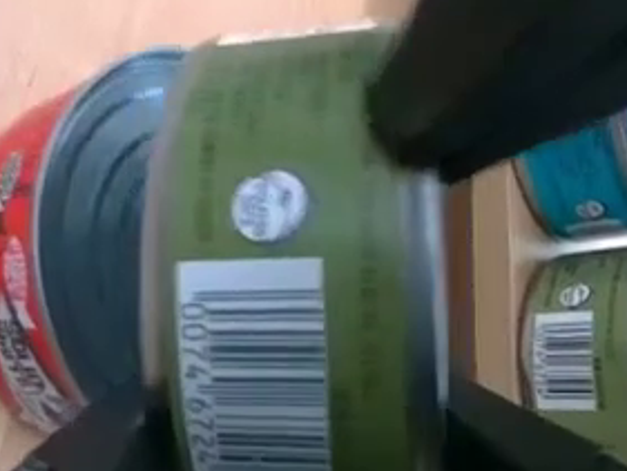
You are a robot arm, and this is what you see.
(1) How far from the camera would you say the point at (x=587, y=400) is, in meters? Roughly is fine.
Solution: Approximately 0.21 m.
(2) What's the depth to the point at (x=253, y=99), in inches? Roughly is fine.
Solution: It's roughly 3 in from the lens.
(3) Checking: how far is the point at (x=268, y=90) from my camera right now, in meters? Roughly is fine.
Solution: It's roughly 0.09 m from the lens.
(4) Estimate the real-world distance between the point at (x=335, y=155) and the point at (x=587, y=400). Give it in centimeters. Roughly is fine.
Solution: It comes to 16 cm.
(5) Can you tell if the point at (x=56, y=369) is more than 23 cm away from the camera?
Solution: no
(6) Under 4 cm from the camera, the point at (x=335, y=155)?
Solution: no
